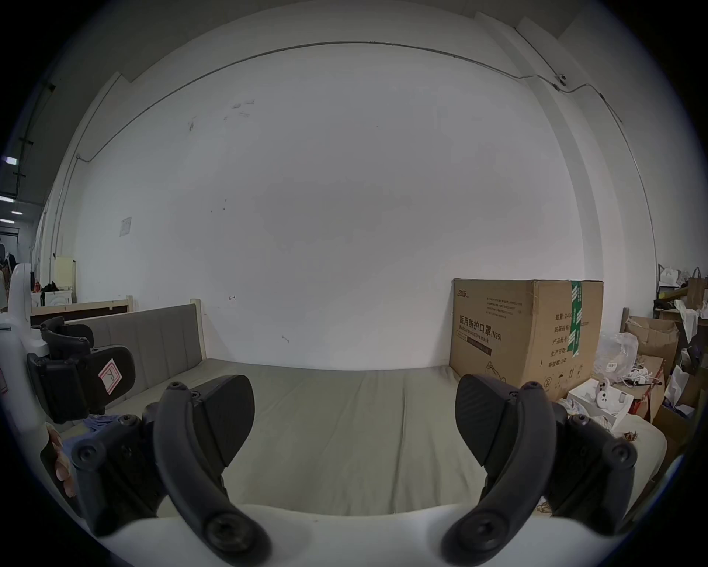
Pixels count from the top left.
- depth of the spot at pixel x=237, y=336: 1115 millimetres
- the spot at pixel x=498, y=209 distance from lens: 1052 millimetres
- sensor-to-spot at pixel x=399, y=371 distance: 1052 millimetres
